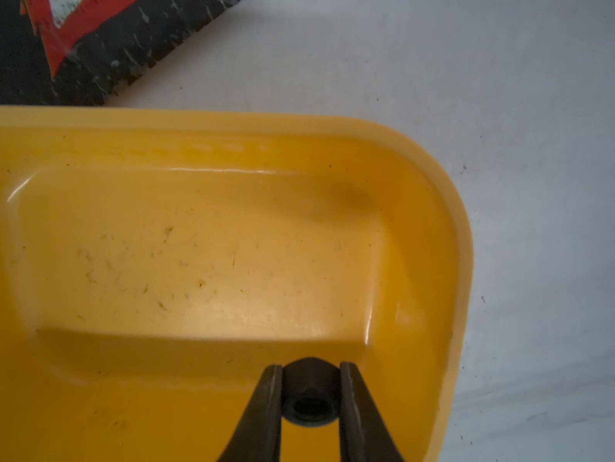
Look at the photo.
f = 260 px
Would you say the box floor @ (x=190, y=260) lies more than 30 cm from where the camera is? (Y/N)
=> N
Nearer to camera: the surface at (x=573, y=173), or the black nut @ (x=309, y=394)?
=> The black nut @ (x=309, y=394)
Looking at this photo, what's the depth of the surface at (x=27, y=357)? In cm, please. Roughly is fine.
=> Approx. 16 cm
Compared to the surface at (x=52, y=96), how much farther from the lens is the surface at (x=539, y=220)? In cm, please. Roughly is fine.
=> Approx. 2 cm
how far is it the surface at (x=569, y=207) to the black nut @ (x=309, y=394)
In cm, please. Roughly is fine.
=> Approx. 18 cm
Find the distance between the surface at (x=569, y=207) and the camera. In cm, please. Roughly is fine.
=> Approx. 15 cm
How far back from the lens is the surface at (x=429, y=86)? In cm, please. Roughly is fine.
=> Approx. 14 cm
Please estimate how far the surface at (x=573, y=173) lies from the box floor @ (x=190, y=260). In cm, please. Roughly is fine.
=> Approx. 23 cm
